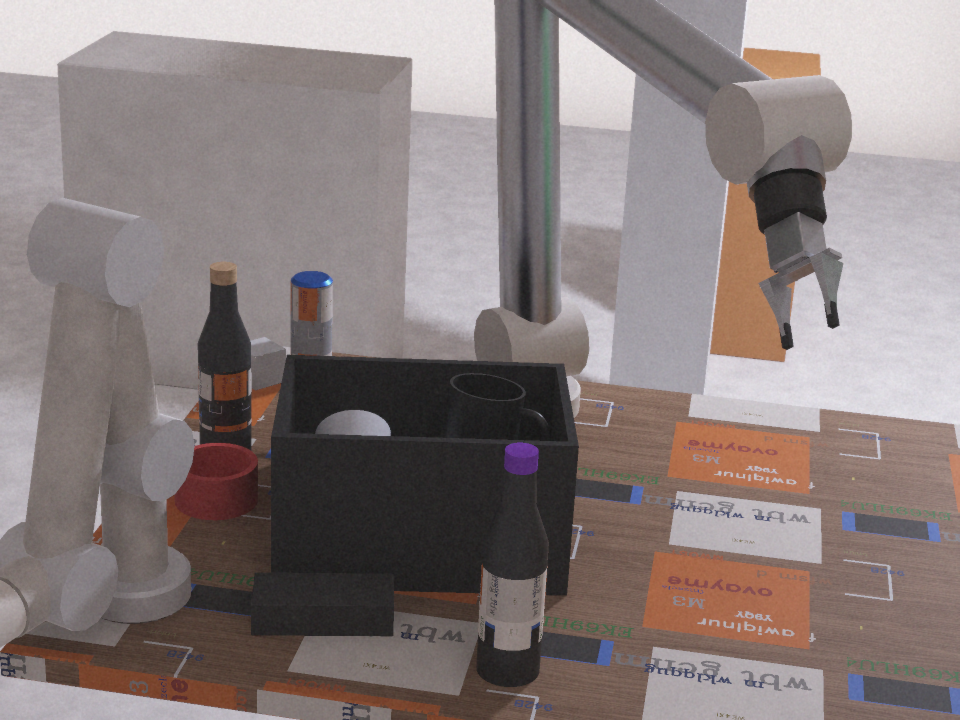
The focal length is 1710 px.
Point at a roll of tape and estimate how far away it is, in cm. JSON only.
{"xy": [219, 483], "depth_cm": 182.9}
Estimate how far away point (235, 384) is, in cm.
193.4
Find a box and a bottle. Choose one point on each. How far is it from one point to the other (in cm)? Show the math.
Box: pixel (322, 604), depth ~ 163.5 cm
Bottle: pixel (513, 577), depth ~ 153.8 cm
Offset in the image plane ~ 18.5 cm
Depth offset = 163.5 - 153.8 = 9.7 cm
Straight-line distance = sqrt(offset in the image plane**2 + depth offset**2) = sqrt(18.5**2 + 9.7**2) = 20.9 cm
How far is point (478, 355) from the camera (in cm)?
212.2
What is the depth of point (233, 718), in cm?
285.5
